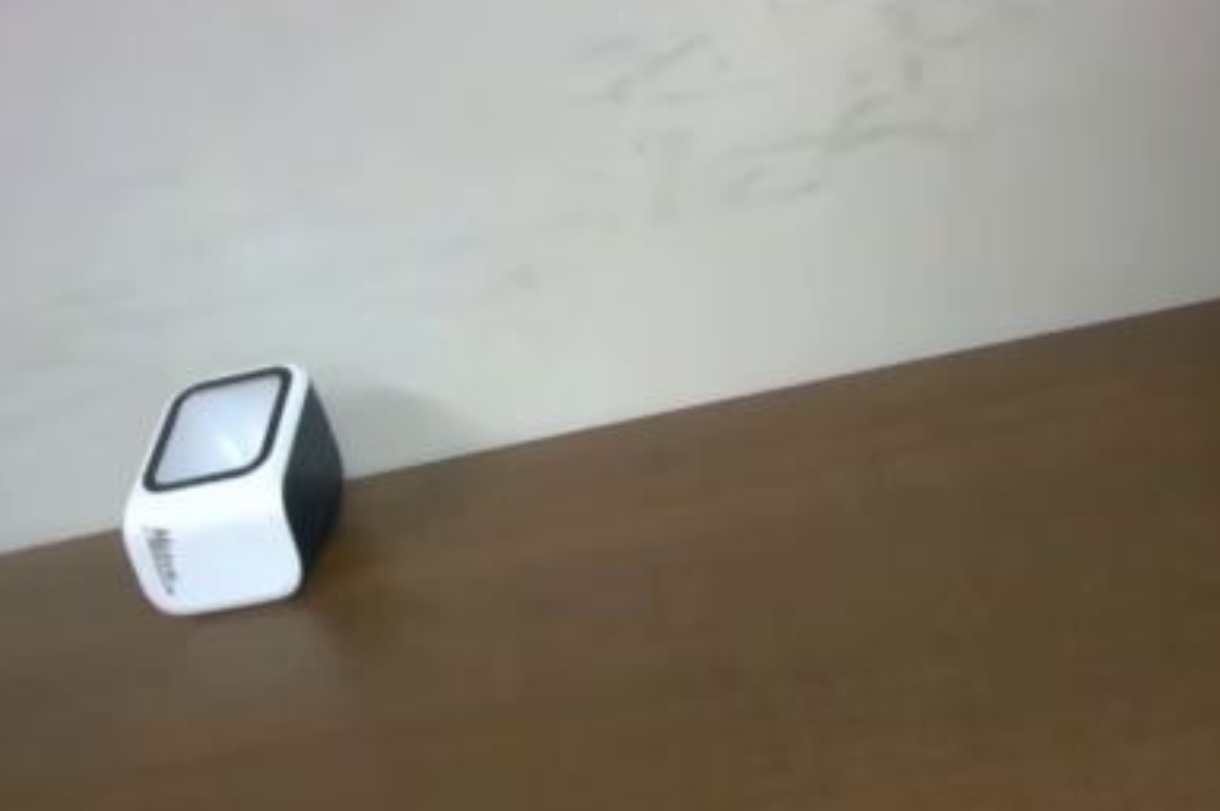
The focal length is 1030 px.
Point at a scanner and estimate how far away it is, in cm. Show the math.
Location: (226, 489)
Endpoints: (125, 513), (343, 469)
Size in the image = √((343 − 125)² + (513 − 469)²) = 222 px
Physical size ≈ 12.0 cm
Depth = focal length × physical size / size in the image = 1030 × 12.0 / 222 = 55.7 cm
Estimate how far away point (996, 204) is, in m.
0.565
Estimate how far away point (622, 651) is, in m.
0.424
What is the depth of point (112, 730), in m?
0.463
